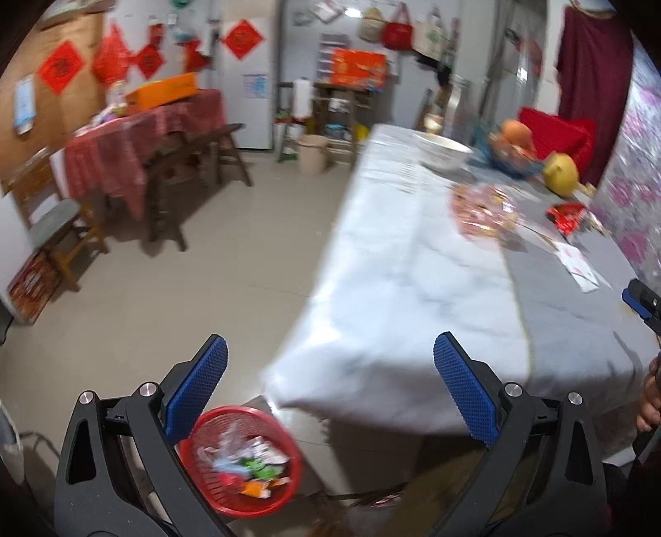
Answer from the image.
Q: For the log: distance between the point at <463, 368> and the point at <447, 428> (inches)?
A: 5.6
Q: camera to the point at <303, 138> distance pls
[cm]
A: 190.4
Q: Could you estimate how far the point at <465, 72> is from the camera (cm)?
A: 158.2
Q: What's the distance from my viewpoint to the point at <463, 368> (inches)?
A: 3.2
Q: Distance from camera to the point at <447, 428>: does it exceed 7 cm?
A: Yes.
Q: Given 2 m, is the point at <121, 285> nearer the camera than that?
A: Yes.
